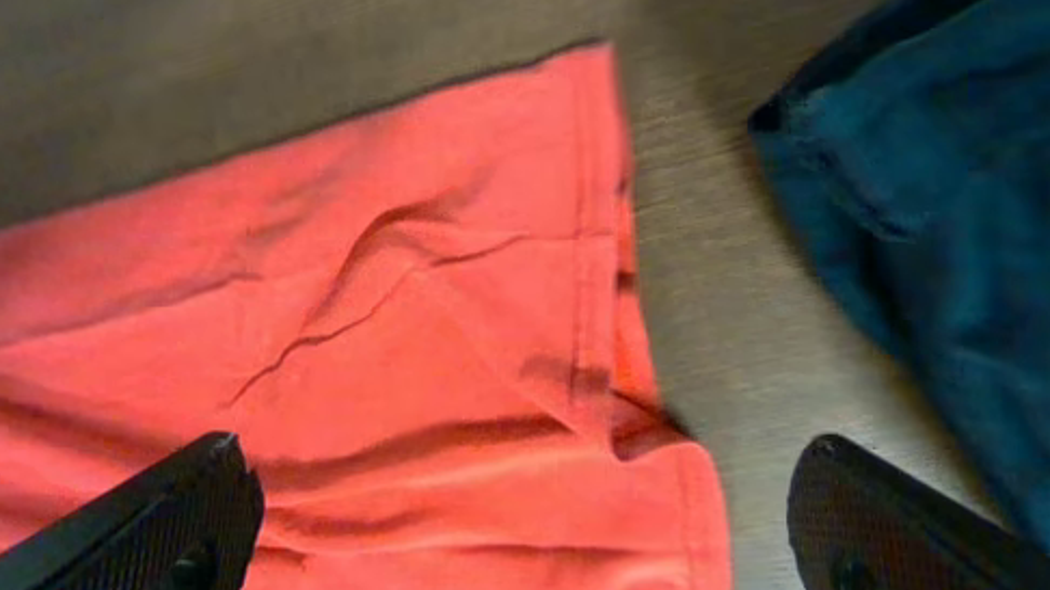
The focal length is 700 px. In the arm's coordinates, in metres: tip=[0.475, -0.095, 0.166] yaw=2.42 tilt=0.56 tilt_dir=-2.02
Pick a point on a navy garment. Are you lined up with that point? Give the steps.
Navy garment: pixel (990, 137)
Going straight down, the gripper lands at: (596, 423)
Offset right in the picture ≈ 0.105 m
Offset up in the picture ≈ 0.082 m
Picture right, in the arm's axes = (cos(yaw), sin(yaw)) = (cos(2.42), sin(2.42)) = (-0.751, 0.661)
Picture up, in the arm's axes = (-sin(yaw), cos(yaw)) = (-0.661, -0.751)
Move = offset right × picture right + offset up × picture up = 0.105 × (-0.751, 0.661) + 0.082 × (-0.661, -0.751) = (-0.133, 0.008) m
New position = tip + move = (0.475, -0.095) + (-0.133, 0.008) = (0.342, -0.087) m
Length of the move = √((-0.133)² + 0.008²) = 0.133 m
Lined up (within 0.02 m)? 0.133 ≥ 0.02, so no
